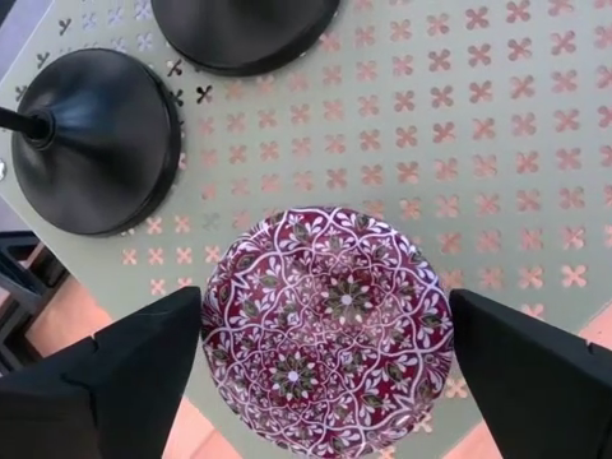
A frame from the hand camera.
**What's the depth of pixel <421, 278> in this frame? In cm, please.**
9.0cm

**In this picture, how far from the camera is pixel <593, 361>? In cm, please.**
6.9cm

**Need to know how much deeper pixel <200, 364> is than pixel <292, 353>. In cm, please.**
6.1cm

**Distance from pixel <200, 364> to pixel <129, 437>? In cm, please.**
8.7cm

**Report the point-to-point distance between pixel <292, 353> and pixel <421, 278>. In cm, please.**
3.3cm

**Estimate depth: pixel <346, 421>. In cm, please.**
9.2cm

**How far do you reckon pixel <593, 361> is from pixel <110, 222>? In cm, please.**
13.8cm

